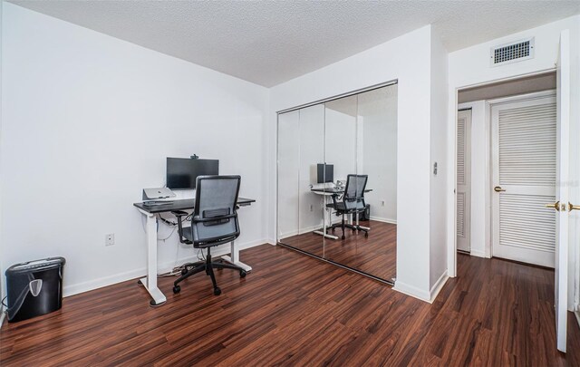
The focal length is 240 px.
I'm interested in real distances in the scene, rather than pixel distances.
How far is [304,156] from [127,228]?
247 centimetres

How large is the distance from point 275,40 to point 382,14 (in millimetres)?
1069

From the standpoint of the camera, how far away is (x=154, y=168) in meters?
2.81

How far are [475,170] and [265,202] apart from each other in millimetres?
3233

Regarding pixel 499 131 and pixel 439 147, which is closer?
pixel 439 147

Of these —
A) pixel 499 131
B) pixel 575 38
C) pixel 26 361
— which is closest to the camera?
pixel 26 361

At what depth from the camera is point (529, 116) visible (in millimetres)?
3160

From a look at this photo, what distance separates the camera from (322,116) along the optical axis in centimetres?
339

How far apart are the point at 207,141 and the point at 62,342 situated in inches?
93.2

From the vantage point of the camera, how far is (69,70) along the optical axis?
2.30m

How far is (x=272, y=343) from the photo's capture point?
5.60ft

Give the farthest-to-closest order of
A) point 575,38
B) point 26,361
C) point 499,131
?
point 499,131 → point 575,38 → point 26,361

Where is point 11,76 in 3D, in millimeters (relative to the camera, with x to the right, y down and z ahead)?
(-2406, -923, 2045)

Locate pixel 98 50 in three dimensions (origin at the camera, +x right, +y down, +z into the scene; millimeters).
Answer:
(-1972, -1371, 2438)

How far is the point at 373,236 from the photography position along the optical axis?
10.0ft

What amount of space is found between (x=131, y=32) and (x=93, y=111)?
0.90m

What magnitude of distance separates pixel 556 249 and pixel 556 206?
1.07 feet

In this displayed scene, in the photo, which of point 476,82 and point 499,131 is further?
point 499,131

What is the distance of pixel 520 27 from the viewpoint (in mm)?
2258

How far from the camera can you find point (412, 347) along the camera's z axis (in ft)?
5.49

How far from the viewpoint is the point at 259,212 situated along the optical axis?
3.95 meters

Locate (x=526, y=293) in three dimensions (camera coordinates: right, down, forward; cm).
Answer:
(241, 111, 240)
